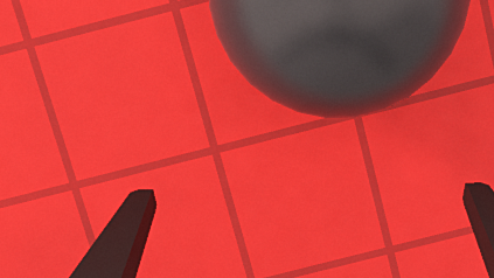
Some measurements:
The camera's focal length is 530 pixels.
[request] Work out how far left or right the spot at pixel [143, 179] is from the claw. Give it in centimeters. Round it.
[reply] left: 5
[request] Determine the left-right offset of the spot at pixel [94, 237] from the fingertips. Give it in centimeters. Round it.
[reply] left: 7
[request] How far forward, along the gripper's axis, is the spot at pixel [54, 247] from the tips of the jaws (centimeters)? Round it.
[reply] 4
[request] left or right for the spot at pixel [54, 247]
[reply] left
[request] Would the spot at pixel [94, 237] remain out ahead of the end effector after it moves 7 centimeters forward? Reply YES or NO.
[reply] NO
